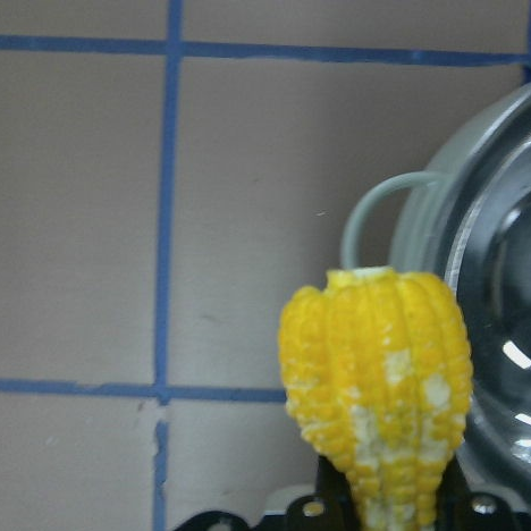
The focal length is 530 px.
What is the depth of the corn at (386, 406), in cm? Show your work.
Physical span ≈ 4.5 cm
Endpoints: (286, 406), (468, 406)
Span in the image = 468 - 286 = 182 px
Distance = focal length * physical span / span in the image = 530 * 4.5 / 182 = 13.1 cm
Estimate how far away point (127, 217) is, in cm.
34.9
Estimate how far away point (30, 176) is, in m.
0.348
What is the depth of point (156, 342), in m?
0.357
